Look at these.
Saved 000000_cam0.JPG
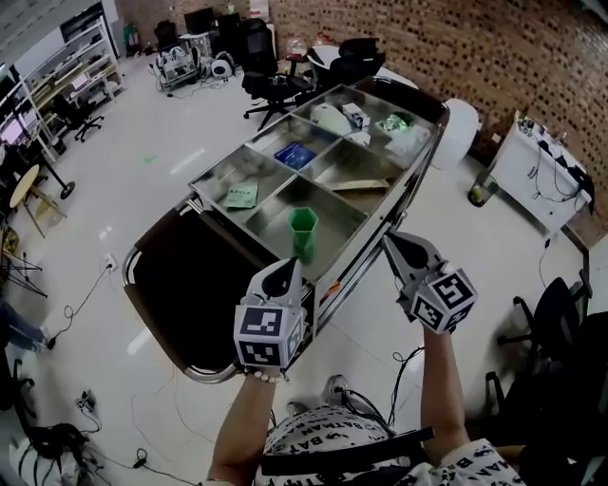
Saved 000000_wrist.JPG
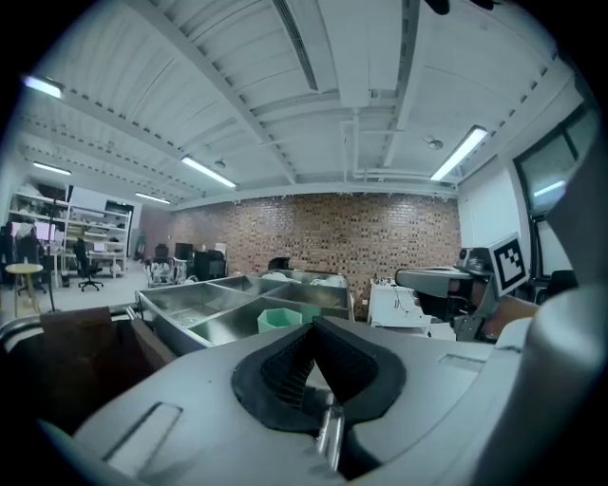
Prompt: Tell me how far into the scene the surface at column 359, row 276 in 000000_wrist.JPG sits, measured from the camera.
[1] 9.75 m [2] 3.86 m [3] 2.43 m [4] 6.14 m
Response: 3

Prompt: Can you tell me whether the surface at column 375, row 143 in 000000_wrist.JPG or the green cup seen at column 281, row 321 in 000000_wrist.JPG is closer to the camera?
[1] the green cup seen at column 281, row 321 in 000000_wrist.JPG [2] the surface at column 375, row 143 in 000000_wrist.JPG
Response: 1

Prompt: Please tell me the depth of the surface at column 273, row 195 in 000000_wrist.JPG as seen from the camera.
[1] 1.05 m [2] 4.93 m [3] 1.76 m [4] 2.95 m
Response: 4

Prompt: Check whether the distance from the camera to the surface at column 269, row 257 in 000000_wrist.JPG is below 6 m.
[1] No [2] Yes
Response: 2

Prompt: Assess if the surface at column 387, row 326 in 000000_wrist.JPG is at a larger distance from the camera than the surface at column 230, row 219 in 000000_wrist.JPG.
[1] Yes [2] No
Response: 2

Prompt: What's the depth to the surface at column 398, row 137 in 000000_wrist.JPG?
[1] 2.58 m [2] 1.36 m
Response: 2

